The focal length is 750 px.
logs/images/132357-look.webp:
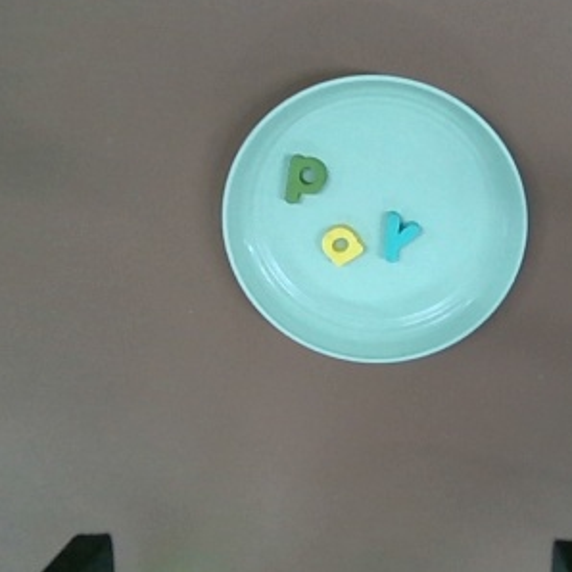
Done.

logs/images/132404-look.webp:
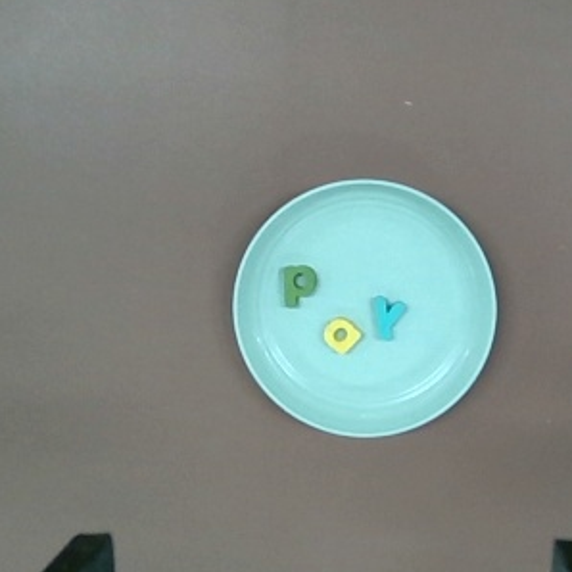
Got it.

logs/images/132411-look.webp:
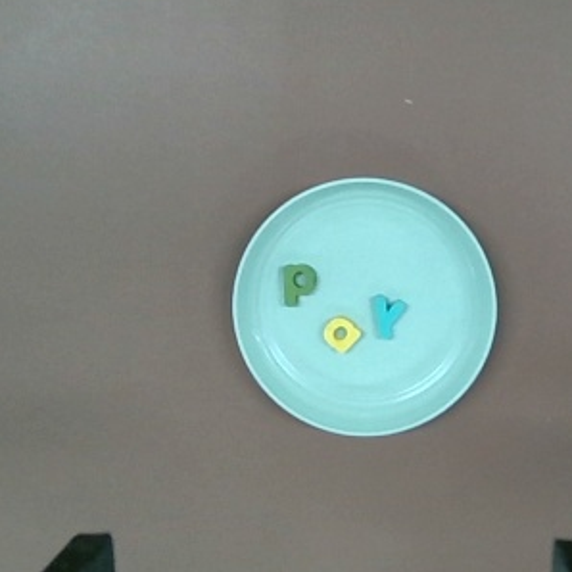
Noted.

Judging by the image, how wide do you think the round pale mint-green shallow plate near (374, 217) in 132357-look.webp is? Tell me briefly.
Something like 7.8 inches.
